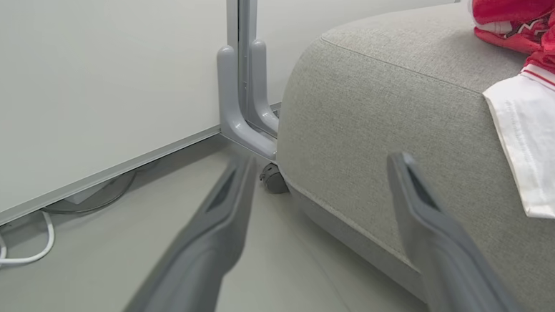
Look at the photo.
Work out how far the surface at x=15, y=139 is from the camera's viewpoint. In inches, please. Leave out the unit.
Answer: 19.9
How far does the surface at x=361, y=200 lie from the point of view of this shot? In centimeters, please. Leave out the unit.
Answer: 43.0
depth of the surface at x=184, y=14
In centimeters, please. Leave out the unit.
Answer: 58.4
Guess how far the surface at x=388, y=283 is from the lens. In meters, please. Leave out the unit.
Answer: 0.527
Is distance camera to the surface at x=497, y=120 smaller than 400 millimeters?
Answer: yep
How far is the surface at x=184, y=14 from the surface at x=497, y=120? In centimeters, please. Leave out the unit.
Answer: 50.0
